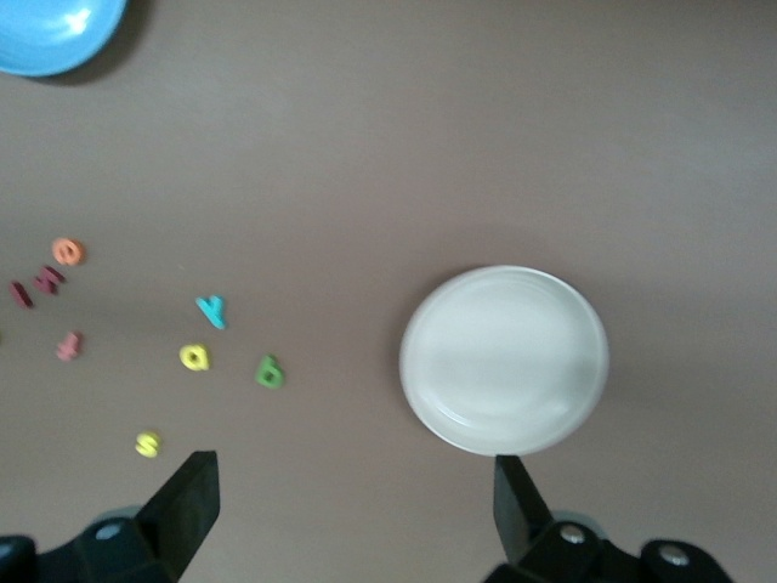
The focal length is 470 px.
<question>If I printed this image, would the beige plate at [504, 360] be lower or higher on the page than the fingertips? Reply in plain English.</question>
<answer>The beige plate at [504, 360] is higher in the image.</answer>
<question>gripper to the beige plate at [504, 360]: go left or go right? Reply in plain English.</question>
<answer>The lateral correction needed for the beige plate at [504, 360] is to the right.</answer>
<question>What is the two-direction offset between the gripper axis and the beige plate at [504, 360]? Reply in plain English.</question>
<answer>In gripper coordinates, pointing the fingers straight at the beige plate at [504, 360] calls for a shift of 0.129 m right and 0.045 m down.</answer>
